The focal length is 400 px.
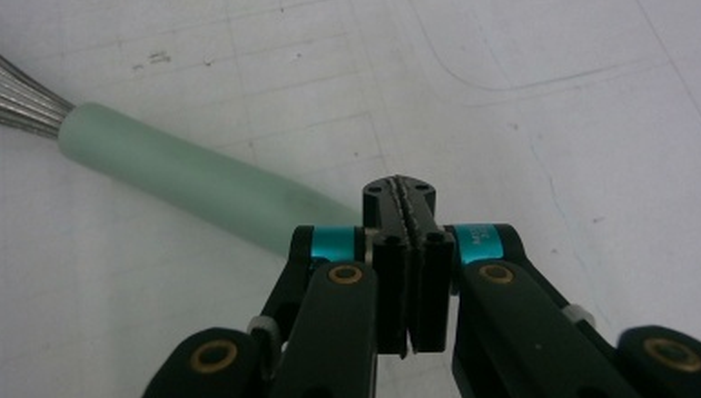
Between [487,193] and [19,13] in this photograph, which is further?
[19,13]

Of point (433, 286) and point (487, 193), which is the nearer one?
point (433, 286)

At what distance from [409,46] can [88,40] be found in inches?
5.40

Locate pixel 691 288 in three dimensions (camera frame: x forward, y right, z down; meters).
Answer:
(0.139, 0.121, 0.032)

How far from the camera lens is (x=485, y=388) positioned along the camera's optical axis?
0.066 metres

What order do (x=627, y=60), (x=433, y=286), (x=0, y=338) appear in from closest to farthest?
(x=433, y=286), (x=0, y=338), (x=627, y=60)

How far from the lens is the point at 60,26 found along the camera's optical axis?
17.0 centimetres

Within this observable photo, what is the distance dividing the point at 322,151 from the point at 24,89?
4.94 inches

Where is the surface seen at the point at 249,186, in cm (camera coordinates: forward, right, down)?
(12.4, -3.2, -0.4)

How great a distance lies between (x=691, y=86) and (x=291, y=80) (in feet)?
0.544

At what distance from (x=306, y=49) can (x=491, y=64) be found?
7.8cm

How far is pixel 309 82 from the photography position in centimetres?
16.2

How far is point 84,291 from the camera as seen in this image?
0.457ft

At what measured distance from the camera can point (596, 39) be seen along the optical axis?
0.168 meters

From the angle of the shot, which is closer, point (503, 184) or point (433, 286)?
point (433, 286)

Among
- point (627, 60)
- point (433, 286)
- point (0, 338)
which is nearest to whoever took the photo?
point (433, 286)

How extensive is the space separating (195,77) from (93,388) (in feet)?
0.391

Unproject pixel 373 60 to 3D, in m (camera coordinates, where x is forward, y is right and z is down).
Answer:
(0.165, 0.010, -0.058)

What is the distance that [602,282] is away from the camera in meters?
0.139

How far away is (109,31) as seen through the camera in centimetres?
16.9

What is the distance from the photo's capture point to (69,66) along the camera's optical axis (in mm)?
164

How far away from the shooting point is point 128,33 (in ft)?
0.554
